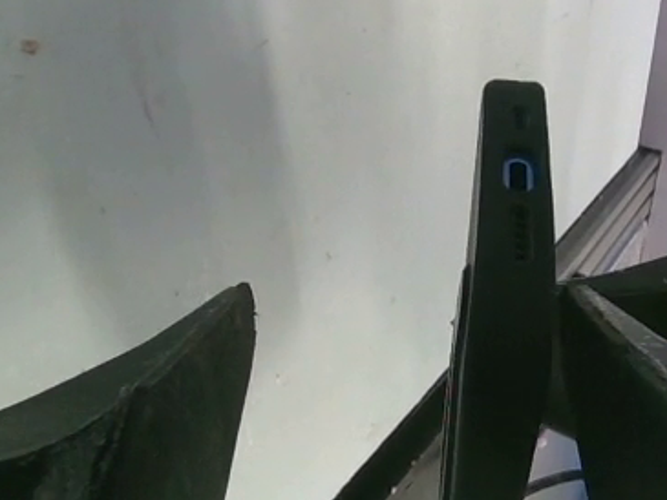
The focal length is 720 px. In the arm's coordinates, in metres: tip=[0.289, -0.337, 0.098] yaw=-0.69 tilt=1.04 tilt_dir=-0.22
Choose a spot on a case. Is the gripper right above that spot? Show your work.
Case: at (501, 376)
Going straight down, the gripper lands at: (127, 200)
Gap right in the picture ≈ -0.026 m (measured in the arm's xy plane; from this camera angle, the point appears right of the landing spot)
Gap up in the picture ≈ 0.015 m (measured in the arm's xy plane; from this camera angle, the point appears below the landing spot)
Picture right, in the arm's axes = (cos(yaw), sin(yaw)) = (cos(-0.69), sin(-0.69)) = (0.771, -0.637)
Picture up, in the arm's axes = (-sin(yaw), cos(yaw)) = (0.637, 0.771)
Move = gap right × picture right + gap up × picture up = -0.026 × (0.771, -0.637) + 0.015 × (0.637, 0.771) = (-0.010, 0.028) m
Target = tip + move = (0.289, -0.337) + (-0.010, 0.028) = (0.279, -0.309) m
Length of the move = √((-0.010)² + 0.028²) = 0.030 m
Lined up (within 0.02 m)? 0.030 ≥ 0.02, so no
